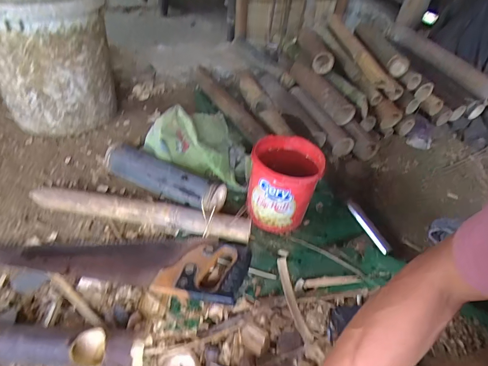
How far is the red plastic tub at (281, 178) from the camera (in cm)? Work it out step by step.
Endpoints: (286, 135), (286, 233)
Physical size ≈ 20.5 cm
Size in the image = 233 - 135 = 98 px
Focal length ≈ 330 px
Distance from the camera = focal length · physical size / size in the image = 330 · 20.5 / 98 = 69.0 cm
